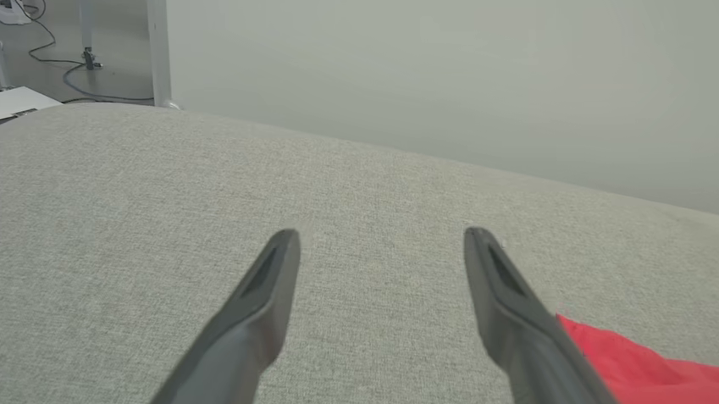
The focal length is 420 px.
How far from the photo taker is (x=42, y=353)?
0.182 m

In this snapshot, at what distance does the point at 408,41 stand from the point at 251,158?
0.280 meters

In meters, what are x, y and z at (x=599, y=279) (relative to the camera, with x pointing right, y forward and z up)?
(0.177, 0.298, -0.057)

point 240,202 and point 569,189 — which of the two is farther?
point 569,189

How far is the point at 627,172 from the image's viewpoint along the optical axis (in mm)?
598

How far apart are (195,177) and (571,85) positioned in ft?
1.559

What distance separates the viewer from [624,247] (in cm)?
34.1

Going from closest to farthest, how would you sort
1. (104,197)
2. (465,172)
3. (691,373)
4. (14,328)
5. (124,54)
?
(14,328) → (691,373) → (104,197) → (465,172) → (124,54)

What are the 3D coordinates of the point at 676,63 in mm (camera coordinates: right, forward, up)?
(401, 510, 175)

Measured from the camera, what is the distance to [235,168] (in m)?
0.332

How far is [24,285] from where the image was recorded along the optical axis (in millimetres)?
209

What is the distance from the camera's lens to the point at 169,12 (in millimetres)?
522

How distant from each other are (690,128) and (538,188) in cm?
32.8

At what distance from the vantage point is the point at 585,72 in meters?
0.524

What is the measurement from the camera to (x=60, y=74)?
120.3 cm

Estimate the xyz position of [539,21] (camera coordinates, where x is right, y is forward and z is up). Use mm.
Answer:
(217, 496, 217)

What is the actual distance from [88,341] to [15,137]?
231 mm

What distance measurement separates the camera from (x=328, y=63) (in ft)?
1.763

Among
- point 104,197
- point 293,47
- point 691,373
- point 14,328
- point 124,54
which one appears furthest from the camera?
point 124,54

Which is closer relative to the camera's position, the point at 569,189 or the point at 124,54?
the point at 569,189

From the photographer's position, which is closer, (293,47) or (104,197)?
(104,197)

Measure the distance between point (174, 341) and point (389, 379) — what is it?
0.106 meters

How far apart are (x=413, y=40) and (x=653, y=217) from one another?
0.333m
